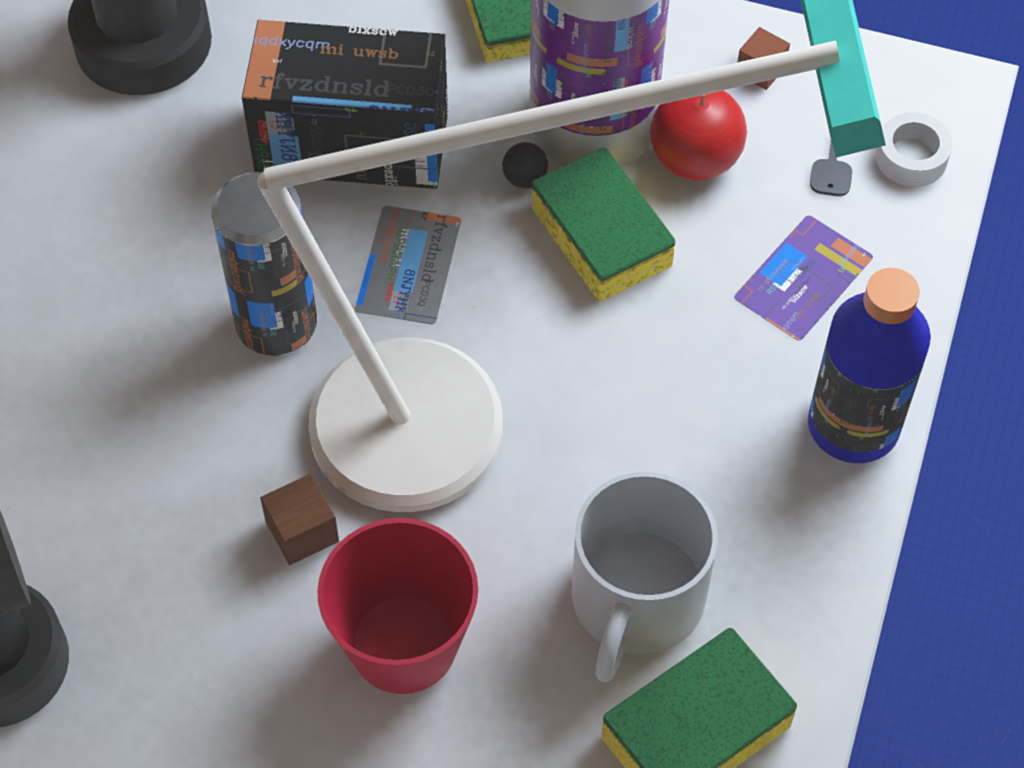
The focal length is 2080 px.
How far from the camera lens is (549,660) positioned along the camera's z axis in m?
1.23

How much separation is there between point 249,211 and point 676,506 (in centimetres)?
30.6

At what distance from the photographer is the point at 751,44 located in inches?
56.37

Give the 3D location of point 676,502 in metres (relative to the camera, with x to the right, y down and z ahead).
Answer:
(0.097, 0.070, 1.218)

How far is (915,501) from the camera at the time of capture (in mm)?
2040

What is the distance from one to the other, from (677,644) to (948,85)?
469 millimetres

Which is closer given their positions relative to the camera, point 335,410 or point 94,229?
point 335,410

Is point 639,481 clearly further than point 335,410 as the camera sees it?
No

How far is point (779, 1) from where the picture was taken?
2365 millimetres

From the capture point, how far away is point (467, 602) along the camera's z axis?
1.18 meters

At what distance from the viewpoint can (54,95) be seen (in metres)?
1.44

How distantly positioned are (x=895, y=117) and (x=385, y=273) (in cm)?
36.3

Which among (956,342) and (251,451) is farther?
(956,342)

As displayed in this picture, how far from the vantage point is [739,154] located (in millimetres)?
1379

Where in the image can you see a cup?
(398,601)

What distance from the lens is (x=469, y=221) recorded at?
1.39m

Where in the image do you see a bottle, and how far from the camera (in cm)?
(870, 369), 120.2 cm

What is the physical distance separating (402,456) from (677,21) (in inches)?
16.01

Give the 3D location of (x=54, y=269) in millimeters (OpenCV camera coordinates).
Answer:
(-301, -75, 1367)
